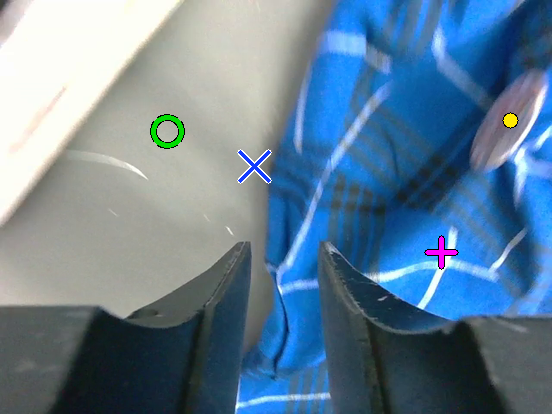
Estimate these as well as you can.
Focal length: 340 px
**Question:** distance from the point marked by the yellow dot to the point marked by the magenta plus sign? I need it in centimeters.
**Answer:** The point marked by the yellow dot and the point marked by the magenta plus sign are 7.3 cm apart.

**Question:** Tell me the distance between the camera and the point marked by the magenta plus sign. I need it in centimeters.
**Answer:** The distance from the camera to the point marked by the magenta plus sign is 17.9 cm.

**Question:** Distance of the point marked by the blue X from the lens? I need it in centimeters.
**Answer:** In camera coordinates, the point marked by the blue X has a depth of 19.0 cm.

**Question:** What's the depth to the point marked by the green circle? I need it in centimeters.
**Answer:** The camera sees the point marked by the green circle at a depth of 17.8 cm.

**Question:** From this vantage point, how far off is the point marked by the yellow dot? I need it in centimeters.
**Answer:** The depth of the point marked by the yellow dot is 16.2 cm.

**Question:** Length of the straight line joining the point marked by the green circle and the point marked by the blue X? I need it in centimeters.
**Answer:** Taking depth into account, the point marked by the green circle and the point marked by the blue X are 5.0 cm apart.

